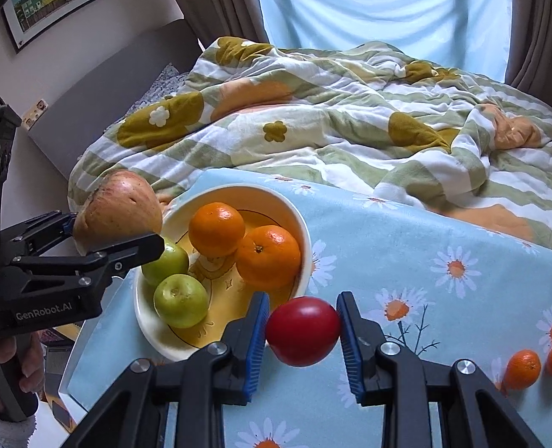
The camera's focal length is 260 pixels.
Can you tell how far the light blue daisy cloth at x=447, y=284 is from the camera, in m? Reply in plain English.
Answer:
The distance between the lens and the light blue daisy cloth at x=447, y=284 is 0.199 metres.
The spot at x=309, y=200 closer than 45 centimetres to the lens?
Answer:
yes
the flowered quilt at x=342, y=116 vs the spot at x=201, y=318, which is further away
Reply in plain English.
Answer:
Of the two, the flowered quilt at x=342, y=116 and the spot at x=201, y=318, the farther is the flowered quilt at x=342, y=116.
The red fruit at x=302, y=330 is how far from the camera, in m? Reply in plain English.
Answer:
Looking through the camera, the red fruit at x=302, y=330 is about 0.094 metres away.
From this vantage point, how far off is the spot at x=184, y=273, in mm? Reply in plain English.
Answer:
From the lens, the spot at x=184, y=273 is about 257 millimetres away.
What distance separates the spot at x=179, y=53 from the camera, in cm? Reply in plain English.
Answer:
The spot at x=179, y=53 appears at a camera distance of 118.2 centimetres.
